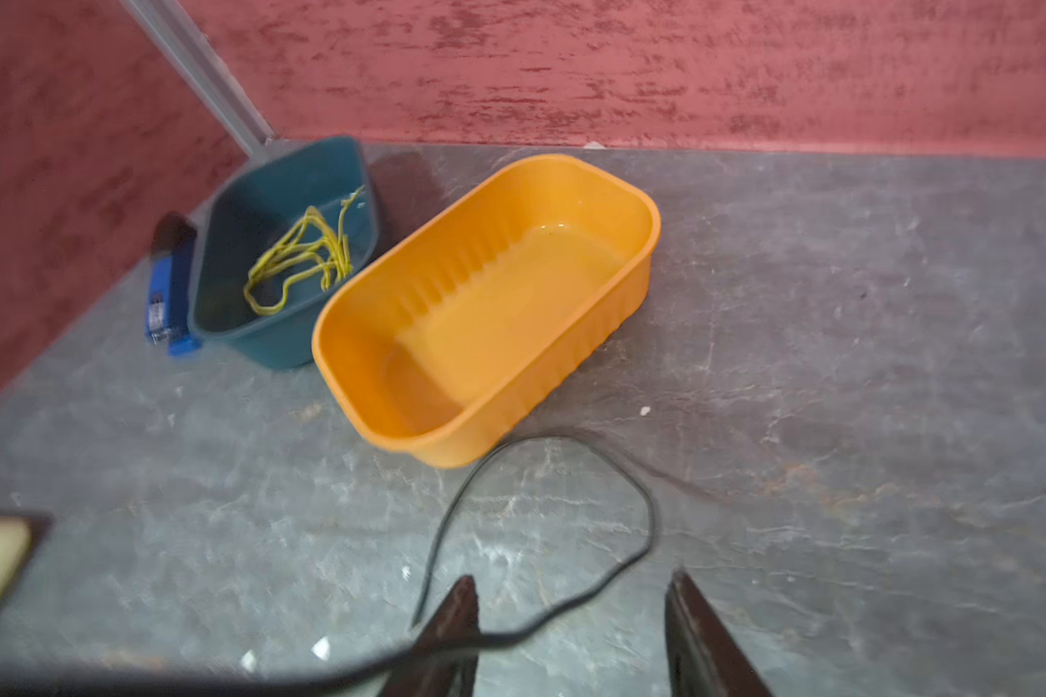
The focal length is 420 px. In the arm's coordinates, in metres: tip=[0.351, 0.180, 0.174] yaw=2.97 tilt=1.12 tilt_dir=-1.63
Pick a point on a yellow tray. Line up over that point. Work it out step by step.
Yellow tray: at (467, 322)
Where the gripper would land: (632, 653)
Offset right in the image ≈ -0.116 m
Offset up in the image ≈ 0.225 m
Image right, in the arm's axes = (cos(yaw), sin(yaw)) = (cos(2.97), sin(2.97)) = (-0.985, 0.171)
Image up, in the arm's axes = (-sin(yaw), cos(yaw)) = (-0.171, -0.985)
Move = offset right * image right + offset up * image up = -0.116 * (-0.985, 0.171) + 0.225 * (-0.171, -0.985) = (0.076, -0.241) m
New position = tip + move = (0.351, 0.180) + (0.076, -0.241) = (0.427, -0.061) m
Distance to move = sqrt(0.076^2 + (-0.241)^2) = 0.253 m
Lined up to begin with (within 0.02 m)? 0.253 >= 0.02, so no
